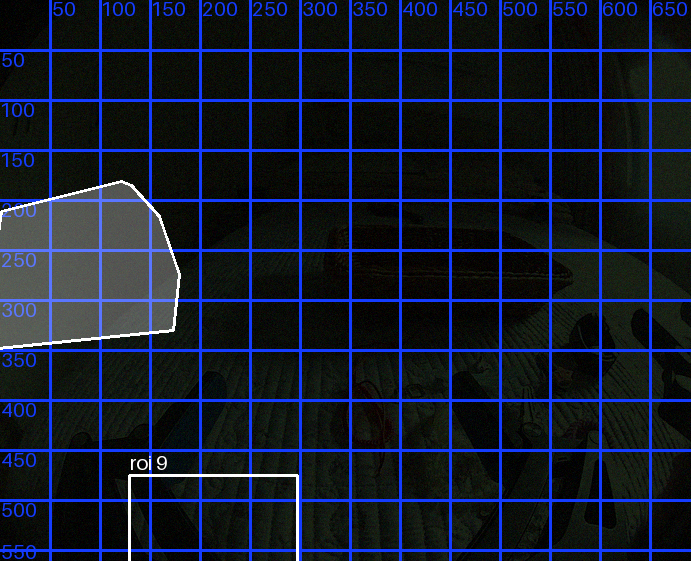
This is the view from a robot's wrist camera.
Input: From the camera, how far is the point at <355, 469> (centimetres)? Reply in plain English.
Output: 12.9 cm.
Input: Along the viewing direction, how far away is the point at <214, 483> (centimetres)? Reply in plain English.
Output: I'd say 11.3 cm.
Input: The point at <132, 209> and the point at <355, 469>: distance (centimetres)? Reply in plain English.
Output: Looks like 131.3 cm.
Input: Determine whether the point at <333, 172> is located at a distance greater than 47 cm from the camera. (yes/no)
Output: Yes.
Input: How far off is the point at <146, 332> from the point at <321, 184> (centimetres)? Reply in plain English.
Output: Best guess: 108.9 cm.
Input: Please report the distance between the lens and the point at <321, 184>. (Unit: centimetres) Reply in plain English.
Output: The camera is 117.3 cm from the point at <321, 184>.
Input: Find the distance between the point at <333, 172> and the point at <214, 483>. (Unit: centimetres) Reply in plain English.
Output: The distance is about 125.1 cm.
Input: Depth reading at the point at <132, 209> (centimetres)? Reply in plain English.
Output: Estimated at 89.0 cm.
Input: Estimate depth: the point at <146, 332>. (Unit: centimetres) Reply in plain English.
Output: Its depth is about 24.9 cm.
